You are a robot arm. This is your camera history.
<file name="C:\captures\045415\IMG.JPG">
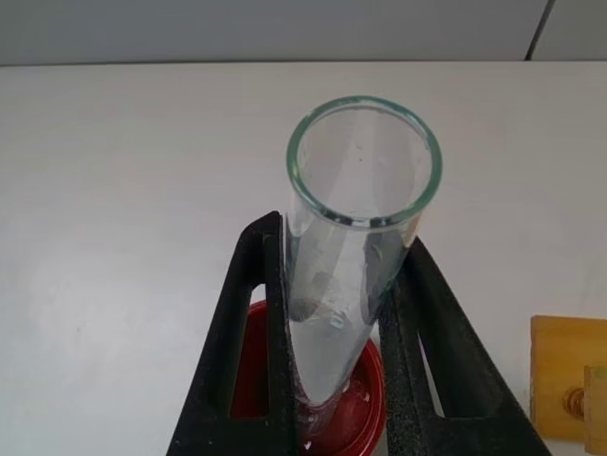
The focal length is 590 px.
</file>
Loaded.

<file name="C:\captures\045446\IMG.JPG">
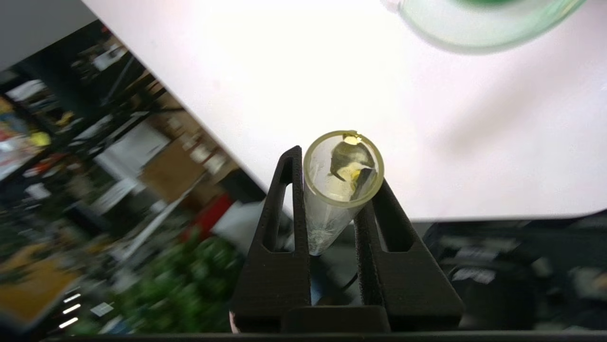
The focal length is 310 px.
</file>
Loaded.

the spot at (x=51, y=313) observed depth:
117.3 inches
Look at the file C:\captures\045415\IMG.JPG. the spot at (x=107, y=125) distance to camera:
16.0 inches
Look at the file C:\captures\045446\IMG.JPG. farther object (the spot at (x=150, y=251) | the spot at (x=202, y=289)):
the spot at (x=150, y=251)
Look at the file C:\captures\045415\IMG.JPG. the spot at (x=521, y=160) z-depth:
14.2 inches
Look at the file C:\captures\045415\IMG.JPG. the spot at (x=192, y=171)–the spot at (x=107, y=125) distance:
2.9 inches
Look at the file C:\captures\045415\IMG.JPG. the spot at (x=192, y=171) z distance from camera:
15.2 inches
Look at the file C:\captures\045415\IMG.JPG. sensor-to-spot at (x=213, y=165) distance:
15.2 inches
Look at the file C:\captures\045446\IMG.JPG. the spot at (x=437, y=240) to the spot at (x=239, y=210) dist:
90.2 inches
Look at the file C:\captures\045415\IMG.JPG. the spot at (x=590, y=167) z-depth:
13.9 inches
